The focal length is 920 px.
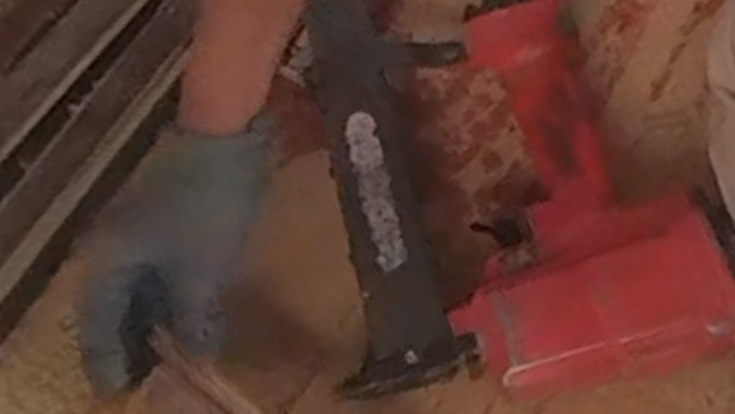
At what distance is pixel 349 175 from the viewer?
22.23 inches

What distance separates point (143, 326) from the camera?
19.98 inches

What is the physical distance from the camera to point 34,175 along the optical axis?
63.1cm

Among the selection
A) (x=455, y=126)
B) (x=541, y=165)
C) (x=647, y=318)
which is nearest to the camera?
(x=647, y=318)

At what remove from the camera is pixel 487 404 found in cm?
53.4

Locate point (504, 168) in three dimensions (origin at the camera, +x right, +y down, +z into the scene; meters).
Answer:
(0.090, -0.026, 0.596)

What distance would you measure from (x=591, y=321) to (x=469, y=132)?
17.9cm

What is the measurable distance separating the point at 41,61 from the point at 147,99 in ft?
0.280

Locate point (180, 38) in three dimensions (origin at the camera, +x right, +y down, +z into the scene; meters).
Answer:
(-0.130, -0.117, 0.655)

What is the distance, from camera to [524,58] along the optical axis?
0.569 meters

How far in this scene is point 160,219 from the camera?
46.6 centimetres

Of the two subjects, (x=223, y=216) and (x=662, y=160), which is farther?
(x=662, y=160)

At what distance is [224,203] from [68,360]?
19.1cm

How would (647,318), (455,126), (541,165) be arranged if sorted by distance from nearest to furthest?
1. (647,318)
2. (541,165)
3. (455,126)

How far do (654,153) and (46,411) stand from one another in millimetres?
416

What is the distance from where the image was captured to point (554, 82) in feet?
1.838

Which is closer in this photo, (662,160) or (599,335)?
(599,335)

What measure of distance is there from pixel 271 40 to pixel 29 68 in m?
0.263

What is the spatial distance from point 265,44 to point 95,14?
0.854 feet

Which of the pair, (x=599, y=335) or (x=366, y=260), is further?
(x=366, y=260)

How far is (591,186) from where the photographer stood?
52.7cm

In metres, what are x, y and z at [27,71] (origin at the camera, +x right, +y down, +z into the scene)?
(-0.230, -0.092, 0.644)

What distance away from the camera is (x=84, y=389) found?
1.904 ft
